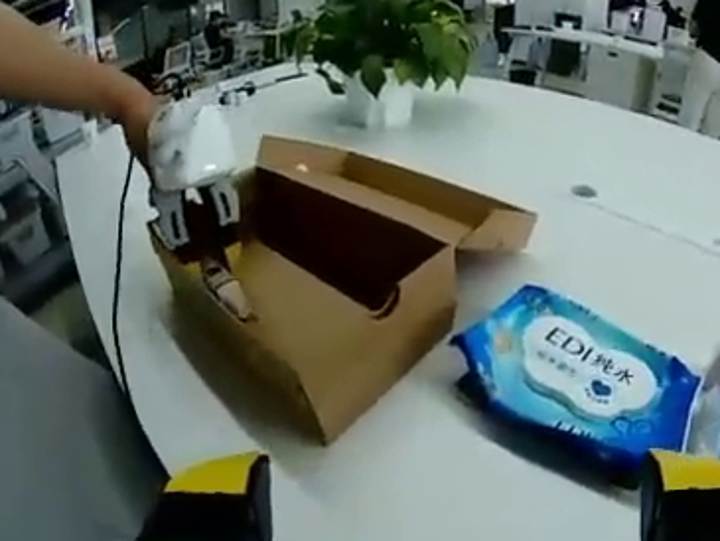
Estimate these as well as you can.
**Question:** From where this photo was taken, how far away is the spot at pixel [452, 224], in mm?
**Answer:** 455 millimetres.

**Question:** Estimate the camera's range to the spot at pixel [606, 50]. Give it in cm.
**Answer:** 234.1 centimetres.

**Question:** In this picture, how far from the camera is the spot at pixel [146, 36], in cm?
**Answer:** 485.5 centimetres.

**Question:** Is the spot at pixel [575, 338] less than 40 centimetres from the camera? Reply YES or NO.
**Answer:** YES.

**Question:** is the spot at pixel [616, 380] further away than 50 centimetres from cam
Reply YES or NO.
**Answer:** NO.

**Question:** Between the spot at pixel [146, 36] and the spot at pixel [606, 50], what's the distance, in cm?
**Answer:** 589.1 centimetres.

